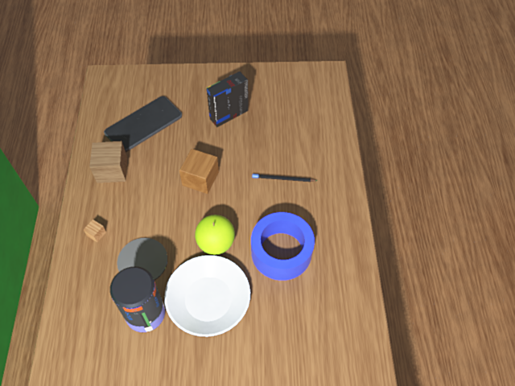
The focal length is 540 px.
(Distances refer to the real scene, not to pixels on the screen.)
How far is point x=385, y=358 to point x=189, y=305? Answer: 0.33 m
Which one is deeper in the image, point x=453, y=84 or the cube at x=199, y=170? Answer: point x=453, y=84
Tell me the depth offset from point x=189, y=305 to point x=509, y=96. Answer: 1.09 m
How far back from the lens is the plate at x=207, y=296? Answer: 0.92 m
What's the depth to point x=228, y=54? Answer: 2.11 m
For this photo, is point x=385, y=358 or point x=497, y=298 closer to the camera? Answer: point x=385, y=358
depth of point x=327, y=34 Answer: 2.17 m
